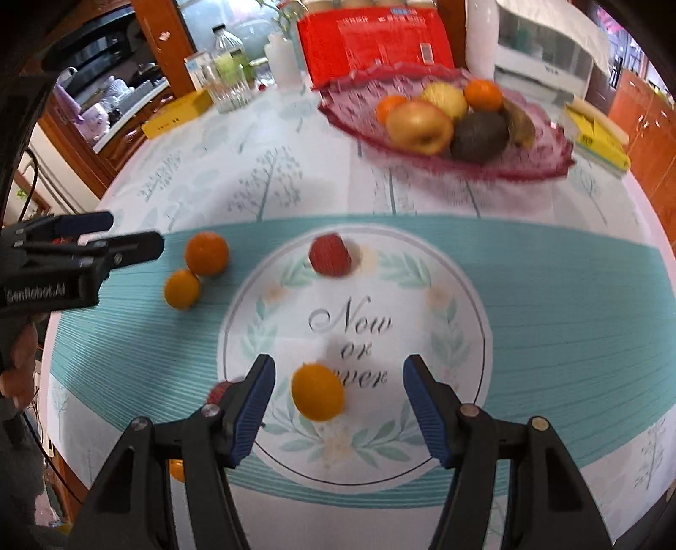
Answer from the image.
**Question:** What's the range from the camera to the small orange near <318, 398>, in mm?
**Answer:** 138 millimetres

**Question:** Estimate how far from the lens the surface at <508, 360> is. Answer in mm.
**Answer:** 153 millimetres

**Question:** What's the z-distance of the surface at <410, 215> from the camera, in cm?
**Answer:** 21.6 centimetres

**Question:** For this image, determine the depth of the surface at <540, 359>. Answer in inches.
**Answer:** 5.8 inches

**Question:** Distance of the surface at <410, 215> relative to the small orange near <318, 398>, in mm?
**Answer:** 168 millimetres

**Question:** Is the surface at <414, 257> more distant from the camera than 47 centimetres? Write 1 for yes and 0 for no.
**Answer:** 0

